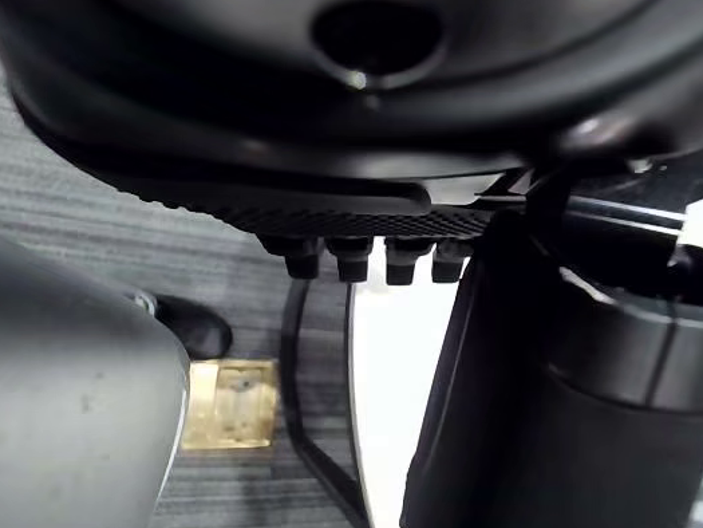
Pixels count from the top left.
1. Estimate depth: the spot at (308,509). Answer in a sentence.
It's about 22.4 inches away.
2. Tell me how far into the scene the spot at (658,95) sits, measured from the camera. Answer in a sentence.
The depth is 1.7 inches.
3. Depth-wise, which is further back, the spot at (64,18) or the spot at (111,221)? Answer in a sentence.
The spot at (111,221) is more distant.
